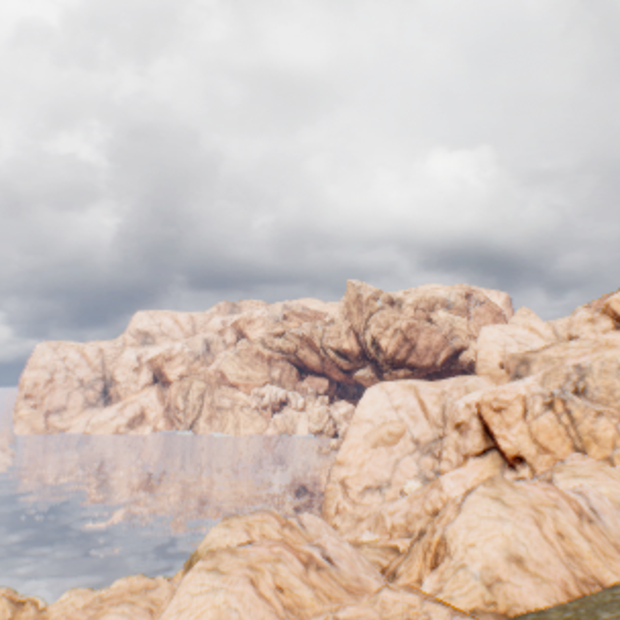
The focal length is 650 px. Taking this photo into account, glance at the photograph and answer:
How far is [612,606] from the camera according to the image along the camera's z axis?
99.9ft

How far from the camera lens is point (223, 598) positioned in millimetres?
33083

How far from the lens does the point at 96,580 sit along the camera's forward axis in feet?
249

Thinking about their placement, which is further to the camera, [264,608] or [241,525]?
[241,525]

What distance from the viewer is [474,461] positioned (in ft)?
277

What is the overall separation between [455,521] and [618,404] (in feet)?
144

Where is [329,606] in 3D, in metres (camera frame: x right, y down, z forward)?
(0.67, 11.78, 29.57)

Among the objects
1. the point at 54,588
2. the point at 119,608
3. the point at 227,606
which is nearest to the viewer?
the point at 227,606

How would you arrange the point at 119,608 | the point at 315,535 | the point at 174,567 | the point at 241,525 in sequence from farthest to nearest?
1. the point at 174,567
2. the point at 315,535
3. the point at 241,525
4. the point at 119,608

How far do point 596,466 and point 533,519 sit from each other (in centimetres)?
1990

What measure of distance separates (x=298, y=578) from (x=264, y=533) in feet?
80.5

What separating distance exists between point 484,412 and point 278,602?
55137 millimetres

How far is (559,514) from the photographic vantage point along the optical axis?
131 feet

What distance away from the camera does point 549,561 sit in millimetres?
36518

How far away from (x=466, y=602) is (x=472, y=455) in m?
51.9

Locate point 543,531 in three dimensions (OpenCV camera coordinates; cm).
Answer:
(1220, 1119, 3786)

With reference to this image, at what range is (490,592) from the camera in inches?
1368

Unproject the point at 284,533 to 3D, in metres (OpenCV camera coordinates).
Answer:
(-2.47, 18.75, 61.49)

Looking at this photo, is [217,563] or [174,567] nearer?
[217,563]

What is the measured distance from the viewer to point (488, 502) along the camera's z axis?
1557 inches

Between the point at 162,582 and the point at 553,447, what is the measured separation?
4649cm

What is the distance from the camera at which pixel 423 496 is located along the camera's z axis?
85376 mm
